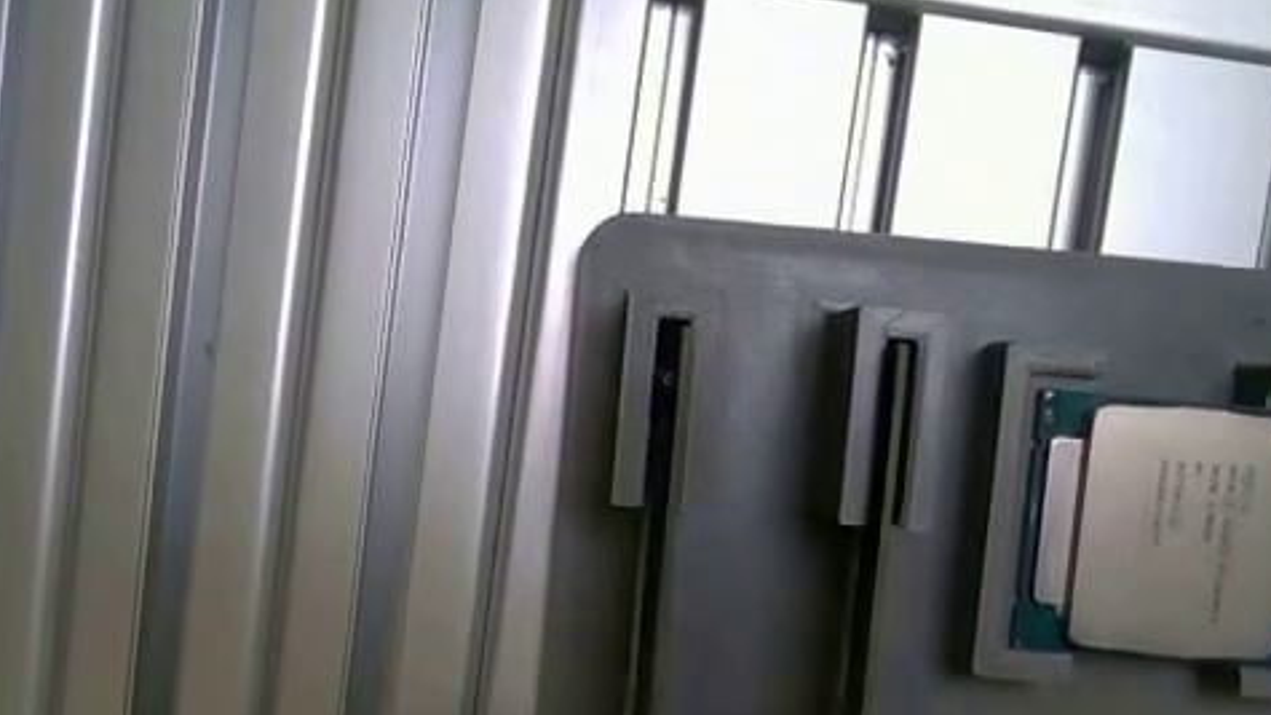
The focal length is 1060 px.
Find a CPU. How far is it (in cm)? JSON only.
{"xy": [1184, 523], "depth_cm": 17.6}
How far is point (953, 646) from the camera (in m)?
0.19
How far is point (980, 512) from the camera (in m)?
0.18
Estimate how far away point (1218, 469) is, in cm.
17.5
